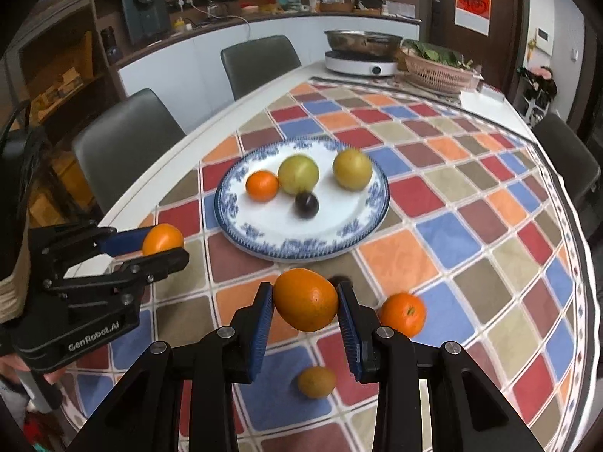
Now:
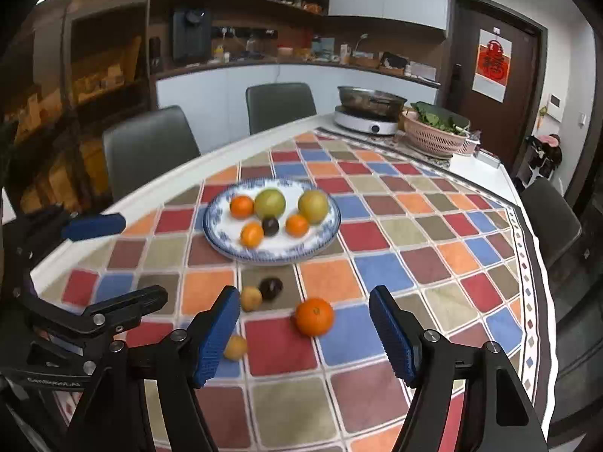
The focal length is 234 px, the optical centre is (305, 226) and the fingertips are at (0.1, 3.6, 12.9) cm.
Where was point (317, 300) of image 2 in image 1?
[403, 294]
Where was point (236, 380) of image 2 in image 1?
[329, 415]
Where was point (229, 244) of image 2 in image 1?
[262, 241]
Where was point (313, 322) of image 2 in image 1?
[409, 326]
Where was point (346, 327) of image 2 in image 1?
[433, 316]
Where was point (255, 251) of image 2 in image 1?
[300, 243]
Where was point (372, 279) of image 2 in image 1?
[442, 248]
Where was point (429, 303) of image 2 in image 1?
[499, 264]
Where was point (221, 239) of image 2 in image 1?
[249, 236]
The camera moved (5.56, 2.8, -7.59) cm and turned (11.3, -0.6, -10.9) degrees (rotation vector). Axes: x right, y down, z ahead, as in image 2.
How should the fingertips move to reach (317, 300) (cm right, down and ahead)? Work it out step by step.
In image 1: (403, 294)
Lens distortion: too large to triangulate
Depth ~ 23.0 cm
Right of the camera ~ 1.3 cm
Down from the camera ~ 7.5 cm
From the fingertips = (right, down, depth) - fingertips = (1.3, 7.5, 23.0) - (0.1, 3.6, 12.9) = (1.2, 3.9, 10.1) cm
Is that point where the fingertips would close? no
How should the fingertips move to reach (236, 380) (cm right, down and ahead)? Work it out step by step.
In image 1: (329, 415)
Lens distortion: too large to triangulate
Depth ~ 18.3 cm
Right of the camera ~ -6.7 cm
Down from the camera ~ 14.9 cm
From the fingertips = (right, down, depth) - fingertips = (-6.7, 14.9, 18.3) - (0.1, 3.6, 12.9) = (-6.8, 11.3, 5.4) cm
Is that point where the fingertips would close? no
